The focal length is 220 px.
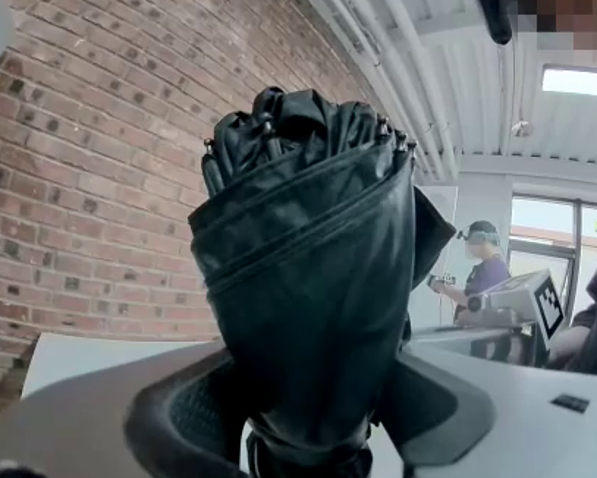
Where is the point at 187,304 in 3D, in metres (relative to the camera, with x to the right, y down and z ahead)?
(-0.396, 0.231, 0.729)

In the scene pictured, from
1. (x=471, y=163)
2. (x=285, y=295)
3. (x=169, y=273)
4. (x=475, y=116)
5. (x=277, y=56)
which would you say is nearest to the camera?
(x=285, y=295)

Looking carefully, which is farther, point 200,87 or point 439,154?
point 439,154

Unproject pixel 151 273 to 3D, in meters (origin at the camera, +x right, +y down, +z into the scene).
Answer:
(-0.465, 0.109, 0.633)

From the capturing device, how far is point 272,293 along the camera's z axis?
0.236ft

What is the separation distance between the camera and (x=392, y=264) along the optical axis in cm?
7.2

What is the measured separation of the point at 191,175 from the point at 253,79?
18.01 inches

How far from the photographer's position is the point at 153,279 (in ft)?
2.090

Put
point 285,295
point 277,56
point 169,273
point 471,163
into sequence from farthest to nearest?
point 471,163 > point 277,56 > point 169,273 > point 285,295

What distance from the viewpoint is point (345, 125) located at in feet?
0.249

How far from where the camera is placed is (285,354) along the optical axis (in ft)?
0.250

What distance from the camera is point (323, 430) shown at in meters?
0.082

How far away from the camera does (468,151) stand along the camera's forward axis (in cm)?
216.8

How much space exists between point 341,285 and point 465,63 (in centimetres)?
211.2

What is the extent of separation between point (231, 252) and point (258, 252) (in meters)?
0.011

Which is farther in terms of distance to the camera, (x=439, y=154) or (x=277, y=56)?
(x=439, y=154)

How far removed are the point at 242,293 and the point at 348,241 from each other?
0.040 metres

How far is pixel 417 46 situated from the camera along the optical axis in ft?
2.971

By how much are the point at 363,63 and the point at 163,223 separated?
150.2 cm

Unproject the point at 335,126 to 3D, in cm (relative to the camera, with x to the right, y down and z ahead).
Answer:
(1.3, -4.2, 7.7)

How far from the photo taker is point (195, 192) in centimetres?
69.9

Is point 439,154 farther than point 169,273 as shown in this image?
Yes

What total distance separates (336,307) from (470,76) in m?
2.215
